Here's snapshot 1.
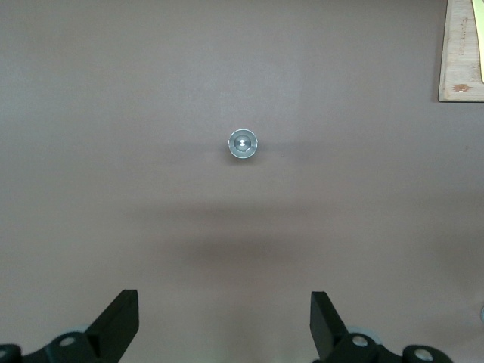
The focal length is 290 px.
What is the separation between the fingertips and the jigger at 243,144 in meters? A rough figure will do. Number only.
0.44
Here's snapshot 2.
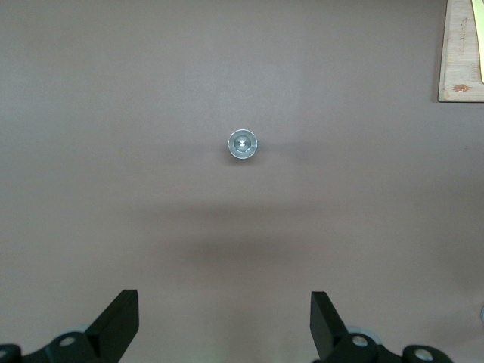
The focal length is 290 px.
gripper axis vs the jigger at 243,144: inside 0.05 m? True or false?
False
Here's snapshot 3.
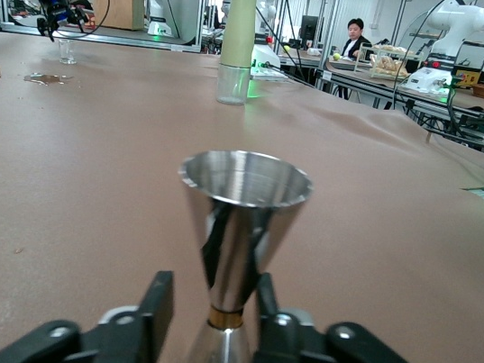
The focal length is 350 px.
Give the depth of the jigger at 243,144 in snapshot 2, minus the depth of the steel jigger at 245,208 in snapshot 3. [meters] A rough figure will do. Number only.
0.48
